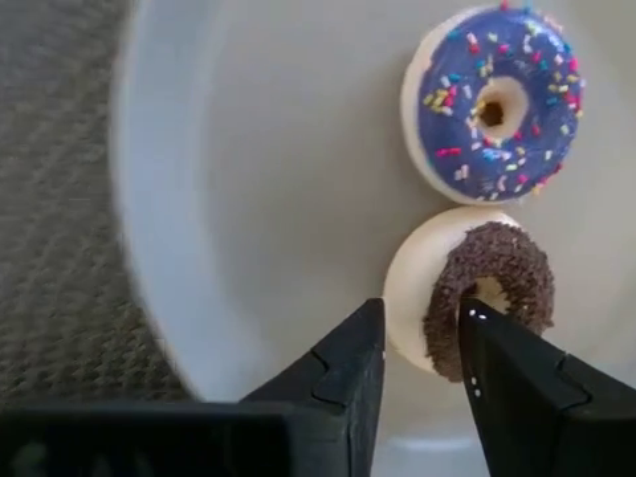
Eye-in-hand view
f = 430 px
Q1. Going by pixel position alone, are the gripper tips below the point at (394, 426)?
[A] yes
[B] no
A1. B

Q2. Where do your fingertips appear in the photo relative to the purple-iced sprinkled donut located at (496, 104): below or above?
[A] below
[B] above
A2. A

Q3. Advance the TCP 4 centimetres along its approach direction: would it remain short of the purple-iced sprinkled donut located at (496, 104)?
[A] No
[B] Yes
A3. A

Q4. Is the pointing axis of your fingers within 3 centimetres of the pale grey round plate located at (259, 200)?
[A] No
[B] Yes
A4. A

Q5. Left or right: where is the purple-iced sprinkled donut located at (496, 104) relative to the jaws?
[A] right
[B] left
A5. A

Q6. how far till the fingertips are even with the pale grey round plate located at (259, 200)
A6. 1.5 centimetres.

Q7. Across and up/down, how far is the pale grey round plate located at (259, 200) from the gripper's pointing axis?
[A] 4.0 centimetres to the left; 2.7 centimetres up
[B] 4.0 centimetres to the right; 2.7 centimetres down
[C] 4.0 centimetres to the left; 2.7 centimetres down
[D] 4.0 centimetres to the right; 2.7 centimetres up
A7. A

